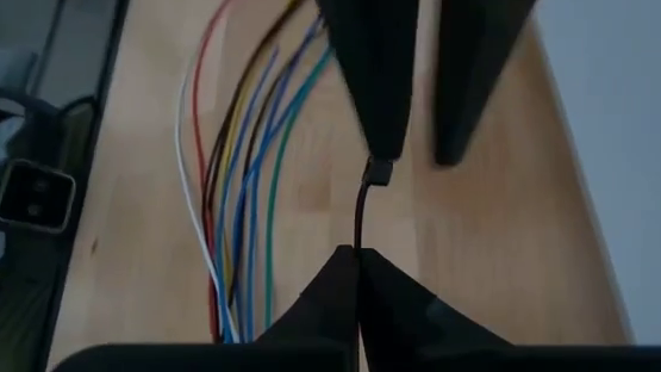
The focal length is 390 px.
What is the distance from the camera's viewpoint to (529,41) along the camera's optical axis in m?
0.187

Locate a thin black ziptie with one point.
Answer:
(361, 214)

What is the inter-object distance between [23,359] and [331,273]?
29.8 cm

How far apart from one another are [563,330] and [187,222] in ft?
0.665

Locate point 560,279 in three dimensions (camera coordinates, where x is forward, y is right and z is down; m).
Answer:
(0.150, 0.088, 0.036)

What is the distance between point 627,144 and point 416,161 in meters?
0.083

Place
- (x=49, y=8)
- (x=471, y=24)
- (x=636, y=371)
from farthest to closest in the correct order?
(x=49, y=8)
(x=471, y=24)
(x=636, y=371)

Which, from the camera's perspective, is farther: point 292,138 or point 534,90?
point 292,138

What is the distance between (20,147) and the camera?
26.8 cm

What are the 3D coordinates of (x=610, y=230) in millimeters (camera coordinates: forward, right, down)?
(145, 104, 17)

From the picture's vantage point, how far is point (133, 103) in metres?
0.304

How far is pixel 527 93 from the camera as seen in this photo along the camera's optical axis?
17.9 centimetres

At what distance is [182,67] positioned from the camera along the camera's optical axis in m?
0.292

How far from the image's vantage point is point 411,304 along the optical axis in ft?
0.234

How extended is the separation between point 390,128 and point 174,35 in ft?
0.906

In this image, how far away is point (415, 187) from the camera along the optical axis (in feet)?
0.611

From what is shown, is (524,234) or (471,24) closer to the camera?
(471,24)

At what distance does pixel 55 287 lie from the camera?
0.892ft
